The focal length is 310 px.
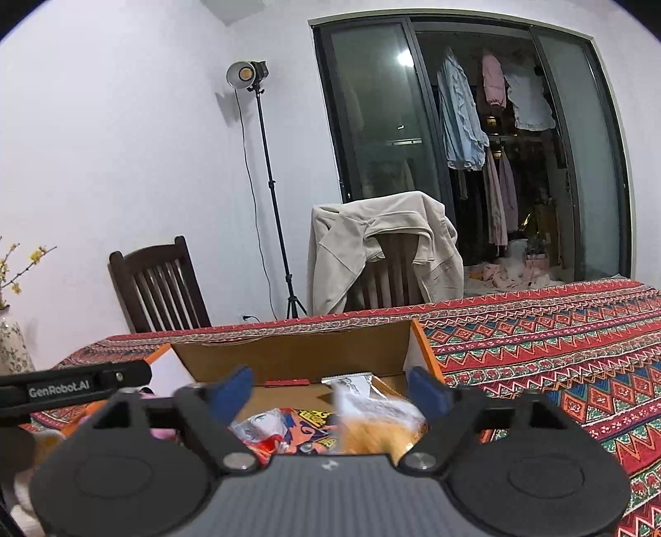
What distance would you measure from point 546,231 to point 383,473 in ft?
13.171

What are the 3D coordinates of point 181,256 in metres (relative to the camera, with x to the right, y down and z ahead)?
(-0.589, -0.165, 1.095)

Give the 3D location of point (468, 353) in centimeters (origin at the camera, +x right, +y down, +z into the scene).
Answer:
(18.0, 7.2, 37.0)

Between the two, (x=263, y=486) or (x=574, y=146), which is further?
(x=574, y=146)

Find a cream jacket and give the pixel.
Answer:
(349, 241)

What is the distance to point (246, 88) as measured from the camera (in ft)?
4.931

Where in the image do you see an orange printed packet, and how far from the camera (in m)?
(311,429), 0.192 m

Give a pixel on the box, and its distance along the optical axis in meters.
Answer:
(289, 355), 0.363 meters

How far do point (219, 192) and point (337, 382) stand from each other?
140.5cm

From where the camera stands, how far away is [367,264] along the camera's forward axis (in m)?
1.117

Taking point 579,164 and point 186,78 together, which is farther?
point 579,164

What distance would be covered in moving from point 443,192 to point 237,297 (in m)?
1.367

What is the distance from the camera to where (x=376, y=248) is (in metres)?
1.083

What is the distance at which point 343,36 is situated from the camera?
59.88 inches

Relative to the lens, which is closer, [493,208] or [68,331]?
[68,331]

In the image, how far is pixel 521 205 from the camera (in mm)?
2907

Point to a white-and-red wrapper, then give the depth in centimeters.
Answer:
(260,429), 17.4 centimeters

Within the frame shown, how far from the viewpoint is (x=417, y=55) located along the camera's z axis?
1.486 meters

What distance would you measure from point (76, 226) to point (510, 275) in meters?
3.355

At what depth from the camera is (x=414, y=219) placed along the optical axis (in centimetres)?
101.9

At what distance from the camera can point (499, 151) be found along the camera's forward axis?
2.476 m
